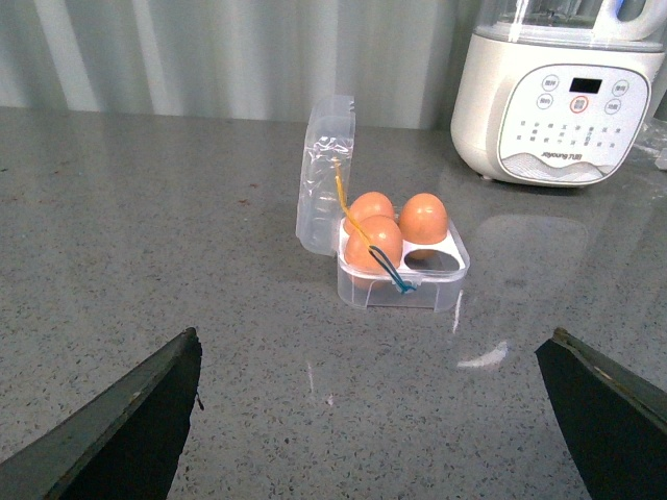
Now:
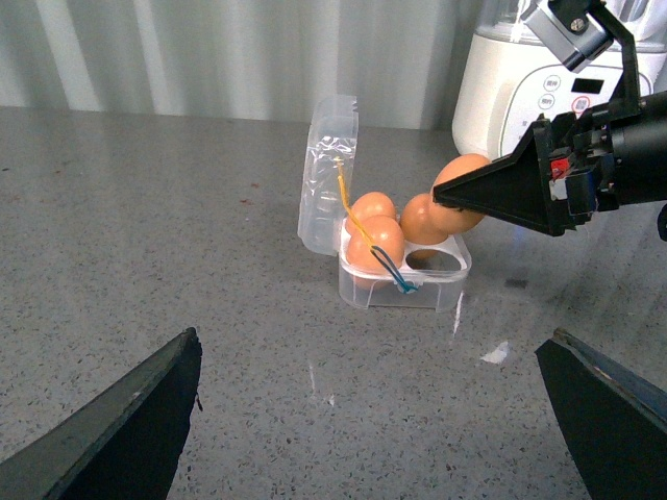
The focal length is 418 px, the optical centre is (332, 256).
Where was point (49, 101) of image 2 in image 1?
[48, 101]
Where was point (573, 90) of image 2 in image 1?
[571, 89]
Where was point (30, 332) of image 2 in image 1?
[29, 333]
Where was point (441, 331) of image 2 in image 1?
[439, 331]
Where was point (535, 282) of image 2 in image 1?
[533, 282]
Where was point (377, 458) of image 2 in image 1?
[375, 458]
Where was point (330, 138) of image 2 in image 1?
[327, 138]
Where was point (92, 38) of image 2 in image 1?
[90, 38]
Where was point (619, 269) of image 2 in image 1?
[617, 268]
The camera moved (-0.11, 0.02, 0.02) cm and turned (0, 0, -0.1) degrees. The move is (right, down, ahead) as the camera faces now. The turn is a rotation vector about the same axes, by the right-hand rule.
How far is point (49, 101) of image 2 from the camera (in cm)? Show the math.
Match in image 1: (48, 101)
Lens distortion: small
Corrected for the turn = (48, 101) rotated by (0, 0, 0.1) degrees = (48, 101)
Parallax in x = 48 - 49 = -1 px, too small to triangulate
Depth by eye ≈ 75.1 cm
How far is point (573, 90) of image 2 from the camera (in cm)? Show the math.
Match in image 1: (571, 89)
Lens distortion: small
Corrected for the turn = (571, 89) rotated by (0, 0, 0.1) degrees = (571, 89)
Parallax in x = 571 - 573 = -2 px, too small to triangulate
Depth by eye ≈ 44.2 cm
